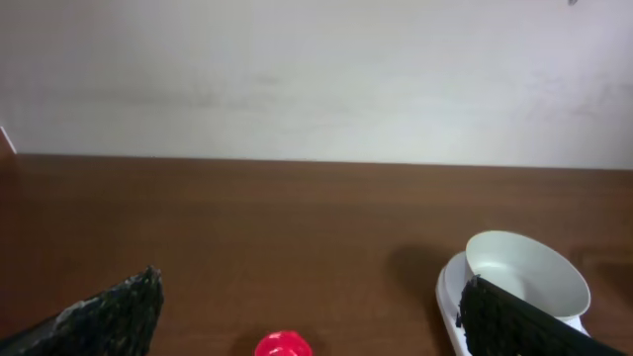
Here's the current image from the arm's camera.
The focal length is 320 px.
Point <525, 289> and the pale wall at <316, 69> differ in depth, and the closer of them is point <525, 289>.
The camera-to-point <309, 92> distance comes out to 24.2 inches.
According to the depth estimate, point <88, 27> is 21.1 inches from the camera.
